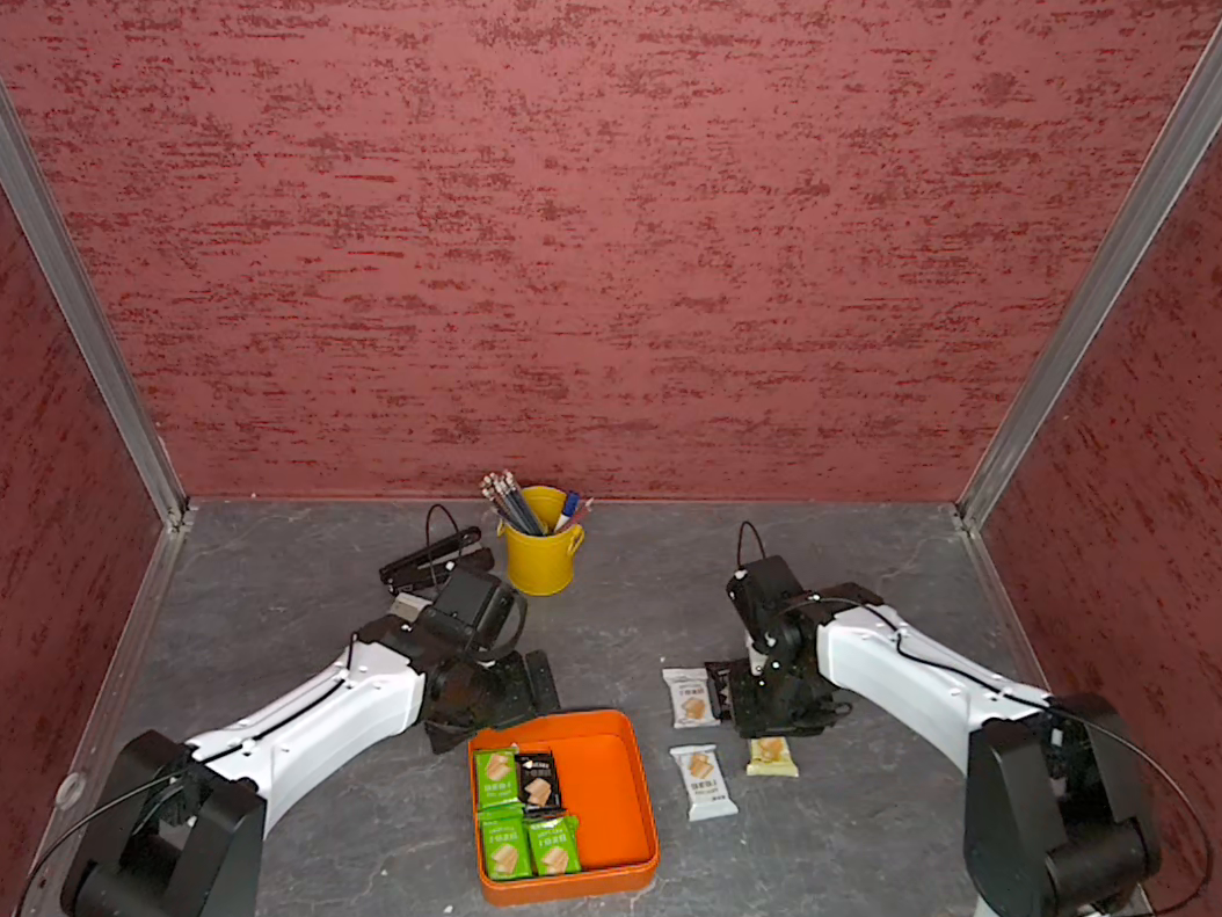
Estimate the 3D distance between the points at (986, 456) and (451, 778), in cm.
87.7
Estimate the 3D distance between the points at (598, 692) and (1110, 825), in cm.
59.4
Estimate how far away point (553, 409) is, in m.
1.14
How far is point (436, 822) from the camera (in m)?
0.93
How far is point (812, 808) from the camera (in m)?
0.94
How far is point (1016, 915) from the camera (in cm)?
51.4
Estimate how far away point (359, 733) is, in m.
0.58
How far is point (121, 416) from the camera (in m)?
1.11
